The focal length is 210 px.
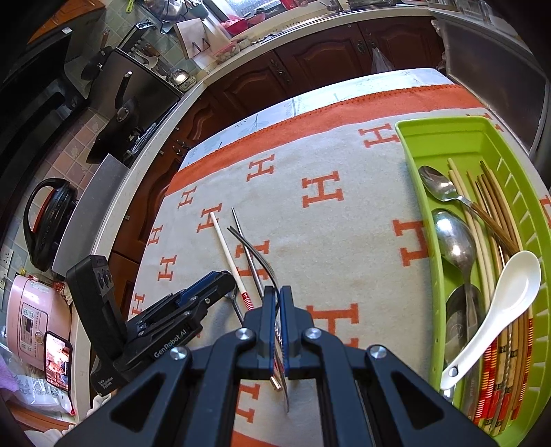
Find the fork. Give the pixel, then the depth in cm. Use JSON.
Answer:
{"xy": [254, 253], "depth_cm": 23.1}

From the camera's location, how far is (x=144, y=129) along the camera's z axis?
2.513ft

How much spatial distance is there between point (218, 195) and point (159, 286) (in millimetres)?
179

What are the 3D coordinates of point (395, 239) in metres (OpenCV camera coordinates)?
(0.104, 0.002, 0.162)

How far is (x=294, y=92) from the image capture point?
774 mm

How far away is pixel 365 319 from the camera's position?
0.146m

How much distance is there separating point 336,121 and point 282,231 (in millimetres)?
190

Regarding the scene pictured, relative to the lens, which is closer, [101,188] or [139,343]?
[139,343]

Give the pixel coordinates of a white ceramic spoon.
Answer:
[499,302]

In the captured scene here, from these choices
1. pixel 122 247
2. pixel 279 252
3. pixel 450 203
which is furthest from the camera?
pixel 122 247

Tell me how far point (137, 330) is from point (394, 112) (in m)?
0.395

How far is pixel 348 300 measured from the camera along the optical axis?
0.160m

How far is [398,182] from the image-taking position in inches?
7.16

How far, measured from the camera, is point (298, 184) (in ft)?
0.814

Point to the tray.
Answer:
[444,125]

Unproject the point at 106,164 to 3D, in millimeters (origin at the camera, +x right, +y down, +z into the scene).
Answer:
(-461, -197, 407)

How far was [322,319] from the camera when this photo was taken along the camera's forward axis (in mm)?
164

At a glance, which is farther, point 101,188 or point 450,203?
point 101,188

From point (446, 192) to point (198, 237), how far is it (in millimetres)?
315

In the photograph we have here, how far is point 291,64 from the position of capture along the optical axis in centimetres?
65.1
